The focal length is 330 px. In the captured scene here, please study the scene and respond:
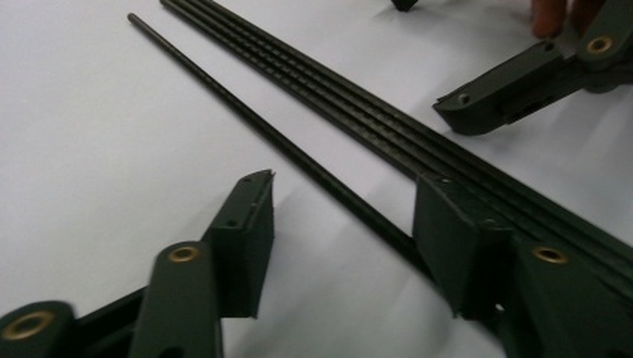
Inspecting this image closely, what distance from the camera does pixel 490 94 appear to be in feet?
0.352

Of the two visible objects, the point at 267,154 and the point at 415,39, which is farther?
the point at 415,39

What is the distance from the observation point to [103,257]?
0.339ft

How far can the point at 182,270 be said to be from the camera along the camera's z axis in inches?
2.41

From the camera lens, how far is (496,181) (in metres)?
0.117

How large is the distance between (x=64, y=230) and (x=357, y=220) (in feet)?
0.323

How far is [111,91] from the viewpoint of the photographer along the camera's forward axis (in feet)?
0.452

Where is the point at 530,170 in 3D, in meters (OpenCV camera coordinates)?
(0.084, -0.003, 0.126)

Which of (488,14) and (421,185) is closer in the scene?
(421,185)

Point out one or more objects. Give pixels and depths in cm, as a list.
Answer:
- single rod (299,157): 12.3 cm

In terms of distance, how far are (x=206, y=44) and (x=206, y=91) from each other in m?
0.031

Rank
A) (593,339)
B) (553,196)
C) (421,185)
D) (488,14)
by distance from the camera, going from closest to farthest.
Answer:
(593,339), (421,185), (553,196), (488,14)

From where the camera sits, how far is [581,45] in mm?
93

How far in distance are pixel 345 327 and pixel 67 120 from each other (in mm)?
133

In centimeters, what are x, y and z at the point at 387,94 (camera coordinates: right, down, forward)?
(3.1, -3.7, 14.3)

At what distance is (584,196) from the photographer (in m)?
0.122

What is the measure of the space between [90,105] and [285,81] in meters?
0.082

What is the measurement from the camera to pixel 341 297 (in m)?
0.100
